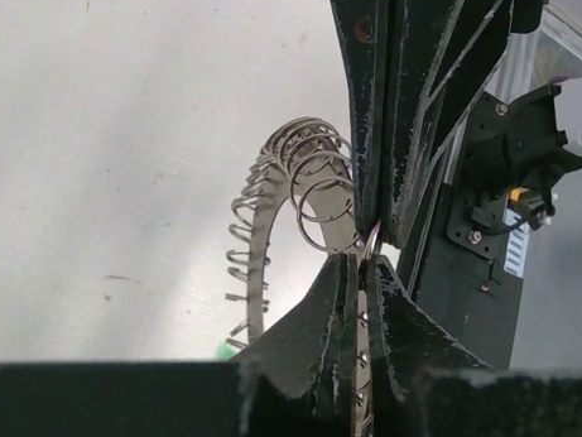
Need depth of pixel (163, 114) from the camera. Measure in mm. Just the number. 484
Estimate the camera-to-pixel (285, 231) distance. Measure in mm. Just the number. 500
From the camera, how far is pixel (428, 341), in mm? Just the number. 85
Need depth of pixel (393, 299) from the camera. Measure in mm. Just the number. 105
